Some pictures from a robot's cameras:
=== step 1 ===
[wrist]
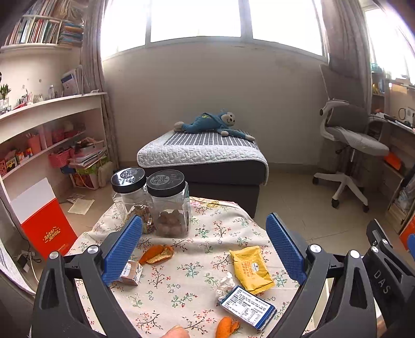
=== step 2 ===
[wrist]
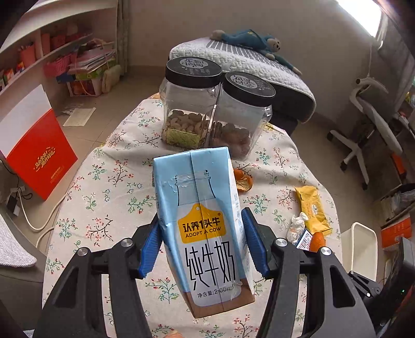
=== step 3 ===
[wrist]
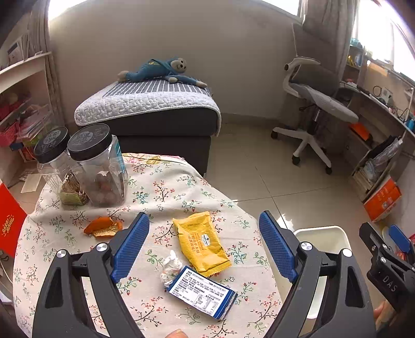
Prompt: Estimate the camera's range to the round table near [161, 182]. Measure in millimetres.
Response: 368 mm

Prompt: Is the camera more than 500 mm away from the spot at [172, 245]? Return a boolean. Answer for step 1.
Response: false

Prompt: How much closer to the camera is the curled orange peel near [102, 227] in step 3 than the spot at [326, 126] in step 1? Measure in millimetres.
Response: 644 mm

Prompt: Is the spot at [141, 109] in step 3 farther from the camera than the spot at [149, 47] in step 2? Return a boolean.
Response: false

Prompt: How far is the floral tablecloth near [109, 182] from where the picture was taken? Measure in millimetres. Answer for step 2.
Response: 254 mm

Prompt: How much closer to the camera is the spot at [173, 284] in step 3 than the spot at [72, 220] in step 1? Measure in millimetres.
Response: 531 mm

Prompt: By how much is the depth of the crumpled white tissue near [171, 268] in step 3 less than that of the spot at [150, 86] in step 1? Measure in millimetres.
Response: 847 mm

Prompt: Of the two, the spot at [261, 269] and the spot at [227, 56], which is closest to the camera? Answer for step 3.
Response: the spot at [261, 269]

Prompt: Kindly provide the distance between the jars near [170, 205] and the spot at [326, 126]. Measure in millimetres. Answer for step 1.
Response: 1212 mm

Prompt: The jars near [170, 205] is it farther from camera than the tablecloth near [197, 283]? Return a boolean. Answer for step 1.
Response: true

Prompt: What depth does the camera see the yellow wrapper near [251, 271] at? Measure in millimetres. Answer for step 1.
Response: 288 mm

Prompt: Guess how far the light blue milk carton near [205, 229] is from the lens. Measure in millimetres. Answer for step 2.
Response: 93 mm

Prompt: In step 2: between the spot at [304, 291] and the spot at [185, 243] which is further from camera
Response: the spot at [304, 291]

